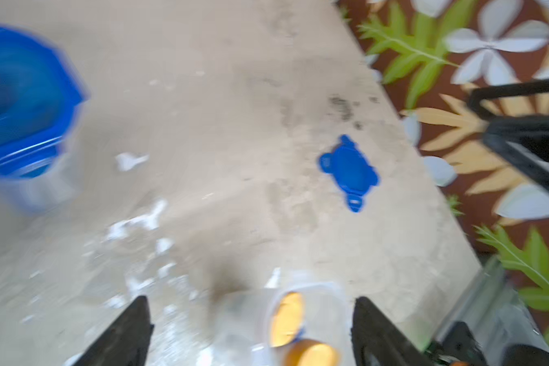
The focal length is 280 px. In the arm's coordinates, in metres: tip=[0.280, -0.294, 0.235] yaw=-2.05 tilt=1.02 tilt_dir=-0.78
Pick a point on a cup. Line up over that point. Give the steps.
Cup: pixel (303, 336)
Going straight down, the gripper lands at: (153, 314)
Error right in the picture ≈ 0.101 m
Error up in the picture ≈ -0.015 m
Picture right, in the arm's axes = (cos(yaw), sin(yaw)) = (cos(-2.05), sin(-2.05)) = (-0.461, -0.887)
Picture up, in the arm's axes = (-sin(yaw), cos(yaw)) = (0.887, -0.461)
Move = error right * picture right + error up * picture up = 0.101 * (-0.461, -0.887) + (-0.015) * (0.887, -0.461) = (-0.060, -0.083) m
New position = tip + move = (0.280, -0.294) + (-0.060, -0.083) = (0.220, -0.377) m
Length of the move = sqrt((-0.060)^2 + (-0.083)^2) = 0.102 m
Lined up to begin with (within 0.02 m)? 0.102 >= 0.02, so no
